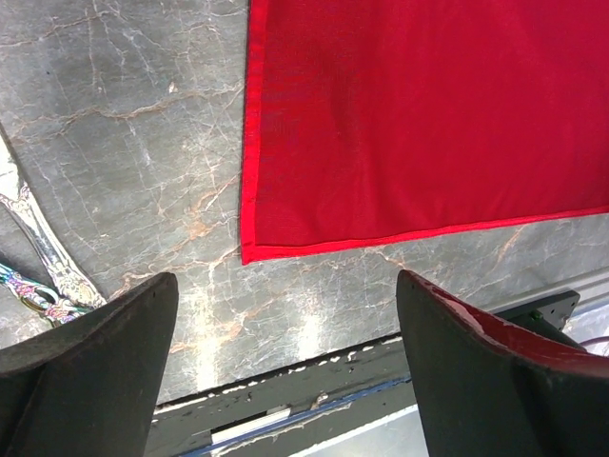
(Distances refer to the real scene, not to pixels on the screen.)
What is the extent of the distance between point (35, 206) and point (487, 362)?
0.627 feet

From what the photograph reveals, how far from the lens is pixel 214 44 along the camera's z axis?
0.187 metres

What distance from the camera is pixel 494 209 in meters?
0.352

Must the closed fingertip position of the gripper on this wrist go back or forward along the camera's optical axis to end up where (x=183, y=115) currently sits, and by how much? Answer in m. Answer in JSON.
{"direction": "forward", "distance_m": 0.047}

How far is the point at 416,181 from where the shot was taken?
0.291 meters

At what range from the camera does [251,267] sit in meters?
0.260

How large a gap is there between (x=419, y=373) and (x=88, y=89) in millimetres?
170

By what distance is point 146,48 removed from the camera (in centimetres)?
17.5

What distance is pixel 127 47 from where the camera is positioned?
172 mm

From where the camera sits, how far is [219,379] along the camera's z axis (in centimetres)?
29.6

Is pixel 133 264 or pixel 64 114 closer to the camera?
pixel 64 114

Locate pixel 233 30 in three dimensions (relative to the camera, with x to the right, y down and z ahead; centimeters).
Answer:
(-3.3, -9.1, 18.9)

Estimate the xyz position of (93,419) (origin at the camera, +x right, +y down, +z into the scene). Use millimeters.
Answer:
(-45, 40, 84)

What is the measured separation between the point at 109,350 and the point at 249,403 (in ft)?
0.844

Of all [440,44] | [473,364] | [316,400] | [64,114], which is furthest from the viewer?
[316,400]

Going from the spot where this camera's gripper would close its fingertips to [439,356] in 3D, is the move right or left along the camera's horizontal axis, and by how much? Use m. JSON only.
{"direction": "right", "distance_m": 0.042}

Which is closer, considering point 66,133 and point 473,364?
point 473,364

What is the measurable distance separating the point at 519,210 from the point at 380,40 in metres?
0.224

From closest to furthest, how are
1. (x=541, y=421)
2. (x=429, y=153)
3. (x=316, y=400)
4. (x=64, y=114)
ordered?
(x=541, y=421)
(x=64, y=114)
(x=429, y=153)
(x=316, y=400)

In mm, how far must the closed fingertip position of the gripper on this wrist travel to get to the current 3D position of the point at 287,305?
147

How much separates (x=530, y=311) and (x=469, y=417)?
431 millimetres

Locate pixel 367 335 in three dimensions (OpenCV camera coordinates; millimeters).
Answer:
(54, 92, 355)

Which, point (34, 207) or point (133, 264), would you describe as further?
point (133, 264)

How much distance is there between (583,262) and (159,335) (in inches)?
20.24

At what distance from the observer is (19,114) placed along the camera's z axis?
16.5 centimetres

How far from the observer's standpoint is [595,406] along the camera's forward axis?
0.054m

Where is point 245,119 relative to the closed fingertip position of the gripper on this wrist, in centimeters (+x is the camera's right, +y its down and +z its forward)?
(-2.3, -7.5, 6.2)
